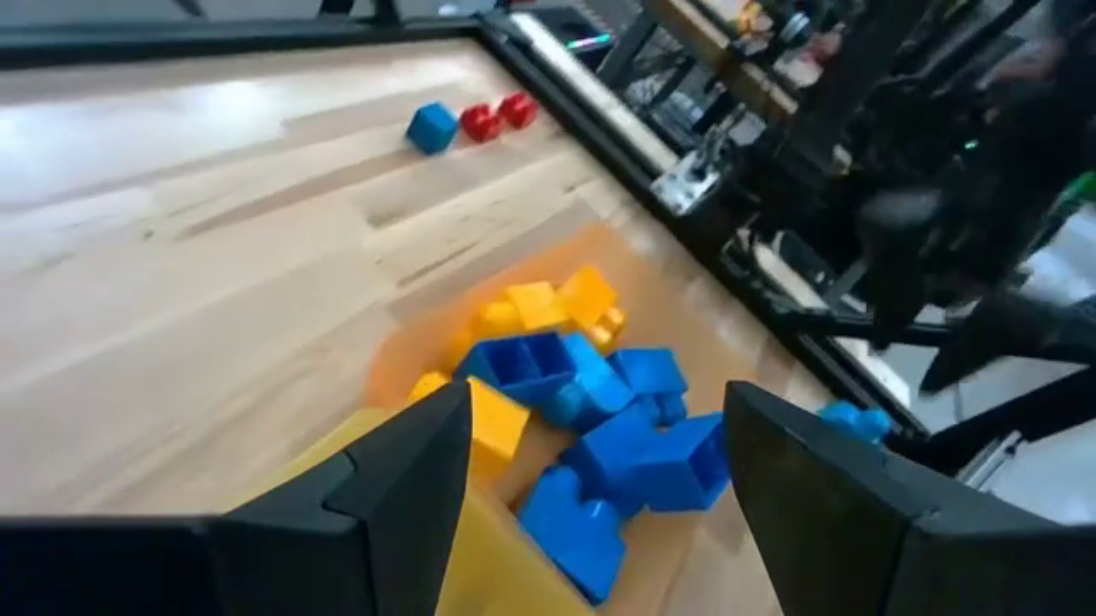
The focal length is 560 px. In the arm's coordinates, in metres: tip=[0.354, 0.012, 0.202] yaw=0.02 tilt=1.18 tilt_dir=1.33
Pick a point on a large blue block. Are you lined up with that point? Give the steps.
Large blue block: at (679, 473)
Spot straight below the gripper: below the image
Error right in the image ≈ 0.148 m
Error up in the image ≈ 0.084 m
Image right, in the arm's axes = (cos(yaw), sin(yaw)) = (cos(0.02), sin(0.02)) = (1.000, 0.020)
Image up, in the arm's axes = (-sin(yaw), cos(yaw)) = (-0.020, 1.000)
Move = error right × image right + error up × image up = 0.148 × (1.000, 0.020) + 0.084 × (-0.020, 1.000) = (0.146, 0.087) m
Goal = tip + move = (0.354, 0.012) + (0.146, 0.087) = (0.500, 0.099) m
Distance to move = √(0.146² + 0.087²) = 0.170 m
Lined up (within 0.02 m)? 0.170 ≥ 0.02, so no
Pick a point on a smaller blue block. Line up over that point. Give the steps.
Smaller blue block: at (644, 367)
Spot straight below the gripper: below the image
Error right in the image ≈ 0.178 m
Error up in the image ≈ 0.199 m
Image right, in the arm's axes = (cos(yaw), sin(yaw)) = (cos(0.02), sin(0.02)) = (1.000, 0.020)
Image up, in the arm's axes = (-sin(yaw), cos(yaw)) = (-0.020, 1.000)
Move = error right × image right + error up × image up = 0.178 × (1.000, 0.020) + 0.199 × (-0.020, 1.000) = (0.174, 0.203) m
Goal = tip + move = (0.354, 0.012) + (0.174, 0.203) = (0.528, 0.215) m
Distance to move = √(0.174² + 0.203²) = 0.267 m
Already lined up (within 0.02 m)? 0.267 ≥ 0.02, so no
